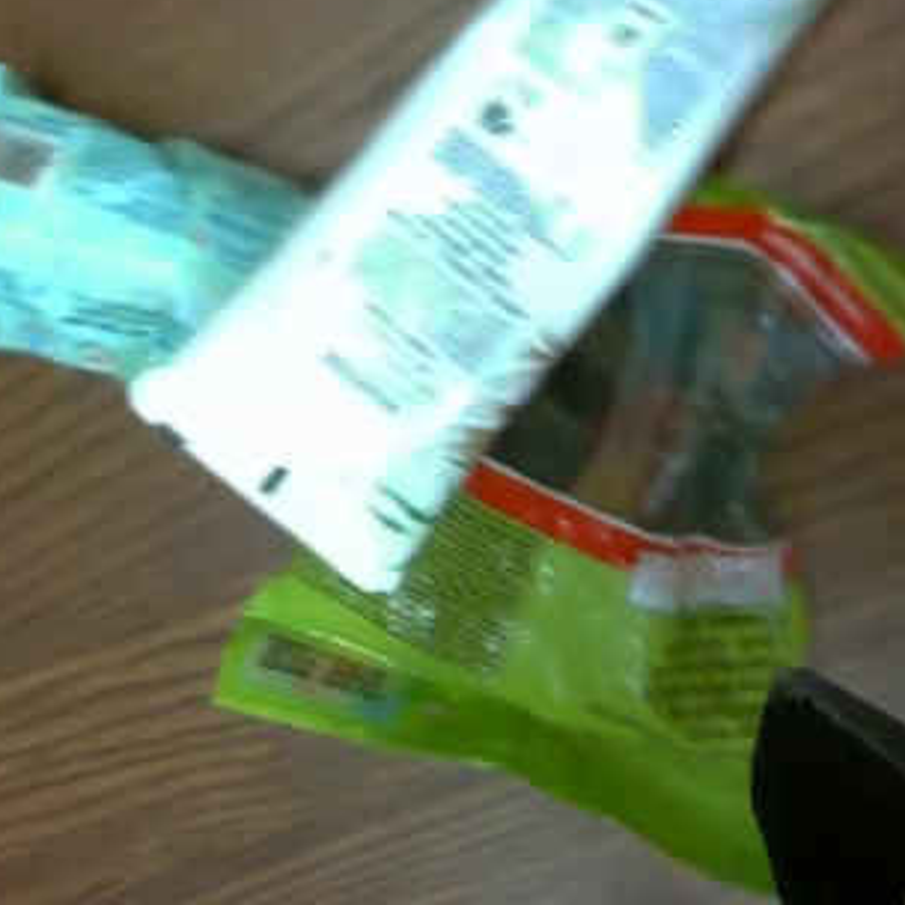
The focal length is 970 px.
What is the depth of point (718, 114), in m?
0.199
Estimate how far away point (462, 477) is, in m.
0.221
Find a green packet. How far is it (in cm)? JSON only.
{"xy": [581, 611], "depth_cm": 21.1}
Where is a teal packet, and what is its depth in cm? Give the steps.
Pixel: (102, 251)
Endpoints: (56, 357), (143, 142)
Size in pixels = sqrt((143 - 56)**2 + (357 - 142)**2) = 232 px
Actual size ~ 6.3 cm
Depth = focal length * actual size / size in pixels = 970 * 6.3 / 232 = 26.3 cm
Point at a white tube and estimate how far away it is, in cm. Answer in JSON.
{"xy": [504, 162], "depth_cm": 20.5}
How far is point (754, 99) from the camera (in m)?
0.233
